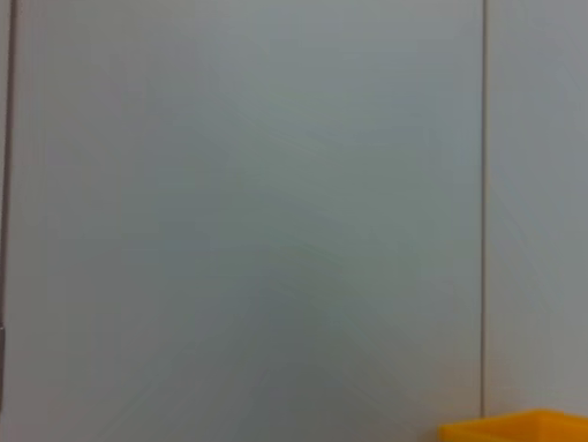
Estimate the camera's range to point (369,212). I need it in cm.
53.3 cm.

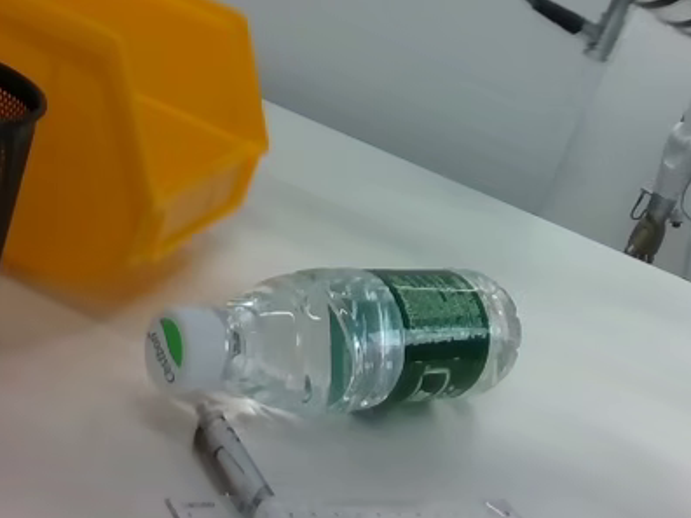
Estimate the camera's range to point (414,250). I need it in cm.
68.2 cm.

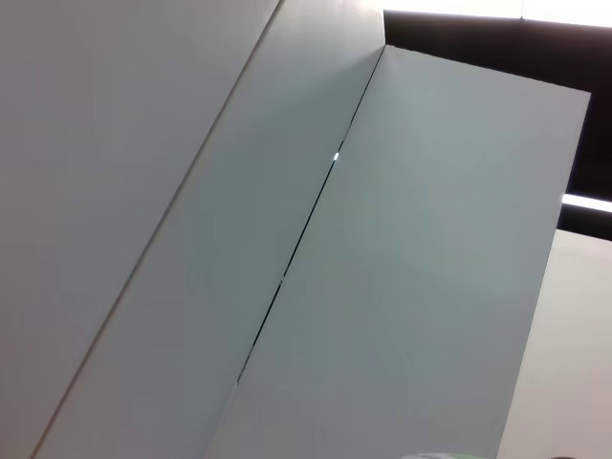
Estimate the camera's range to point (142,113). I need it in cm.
54.3 cm.

